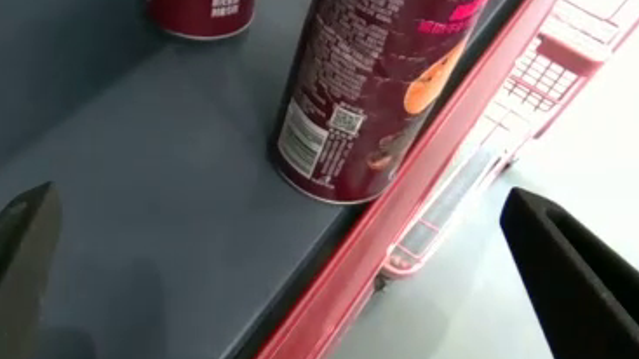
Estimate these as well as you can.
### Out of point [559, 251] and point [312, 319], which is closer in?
Point [559, 251].

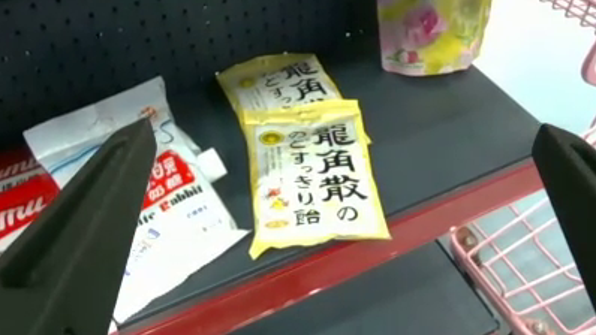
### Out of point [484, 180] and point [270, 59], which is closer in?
Point [484, 180].

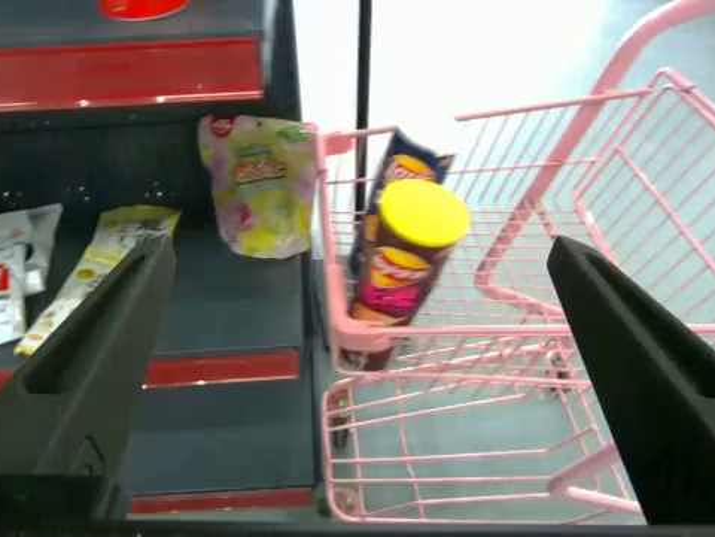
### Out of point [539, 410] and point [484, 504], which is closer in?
Point [484, 504].

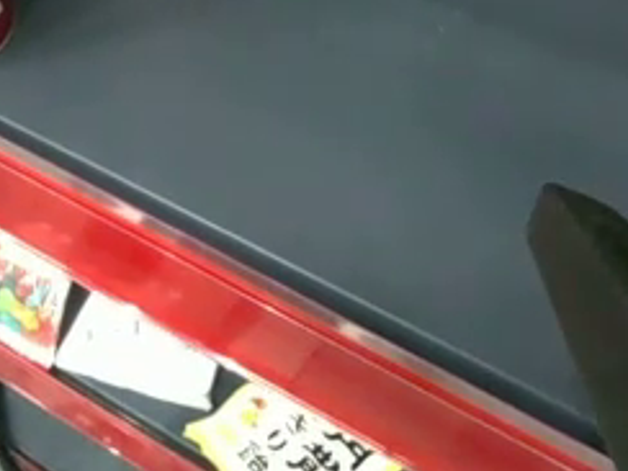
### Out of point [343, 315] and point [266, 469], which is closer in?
Point [343, 315].

